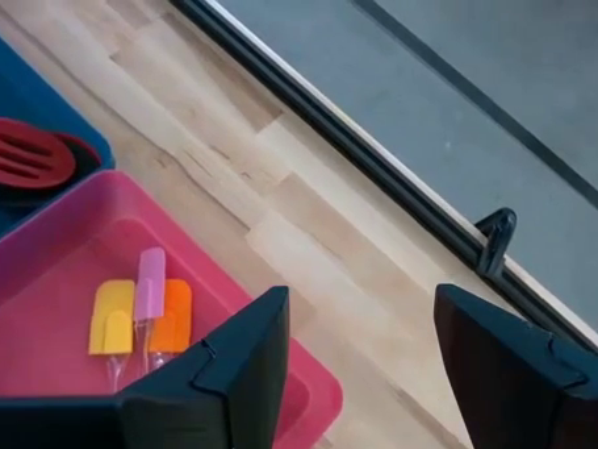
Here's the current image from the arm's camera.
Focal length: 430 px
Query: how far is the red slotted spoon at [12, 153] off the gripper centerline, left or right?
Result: My estimate is 27.1 cm to the left.
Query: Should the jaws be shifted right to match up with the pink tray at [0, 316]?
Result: No
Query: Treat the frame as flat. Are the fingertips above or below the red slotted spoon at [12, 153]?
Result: The fingertips appear below the red slotted spoon at [12, 153] in the frame.
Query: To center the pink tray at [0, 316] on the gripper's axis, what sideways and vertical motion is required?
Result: It's 27.0 cm to the left and 12.3 cm down.
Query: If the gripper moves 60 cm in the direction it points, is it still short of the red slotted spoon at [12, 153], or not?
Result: No
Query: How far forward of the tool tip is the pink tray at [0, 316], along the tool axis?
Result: Looks like 19.2 cm.
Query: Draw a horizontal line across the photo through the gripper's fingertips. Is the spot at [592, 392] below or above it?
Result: In the photo, the spot at [592, 392] is below the gripper's fingertips.
